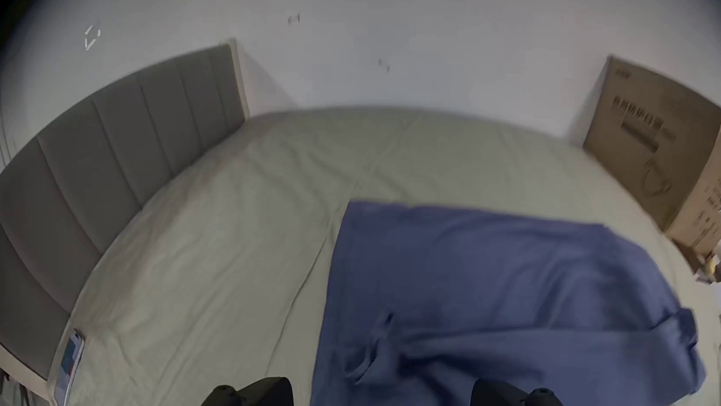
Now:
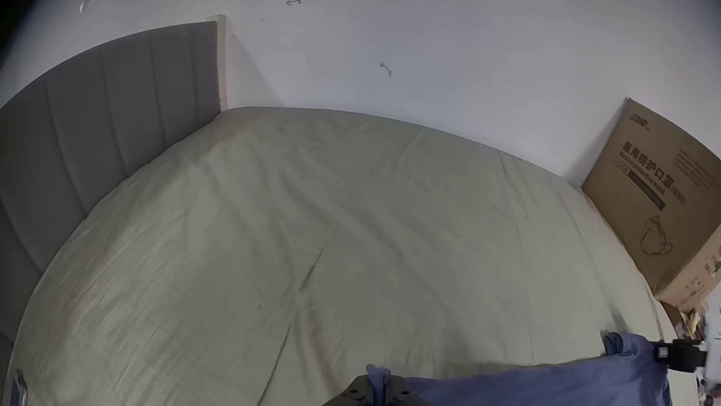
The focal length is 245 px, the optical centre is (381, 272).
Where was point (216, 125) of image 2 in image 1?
[245, 129]
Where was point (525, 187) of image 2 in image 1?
[520, 146]
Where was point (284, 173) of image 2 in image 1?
[312, 154]
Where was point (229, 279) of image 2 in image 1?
[281, 220]
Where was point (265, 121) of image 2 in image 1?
[287, 121]
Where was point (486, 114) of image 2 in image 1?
[479, 91]
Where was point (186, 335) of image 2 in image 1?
[250, 256]
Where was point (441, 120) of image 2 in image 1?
[440, 102]
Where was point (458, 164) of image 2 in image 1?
[455, 134]
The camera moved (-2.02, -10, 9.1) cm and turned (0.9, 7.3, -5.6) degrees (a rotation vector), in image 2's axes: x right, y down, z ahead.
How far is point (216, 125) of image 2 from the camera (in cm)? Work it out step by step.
Same point in image 1: (245, 129)
Lens distortion: too large to triangulate
Depth ≈ 54.6 cm
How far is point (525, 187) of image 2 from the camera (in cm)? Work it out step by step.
Same point in image 1: (520, 146)
Lens distortion: too large to triangulate
Depth ≈ 57.2 cm
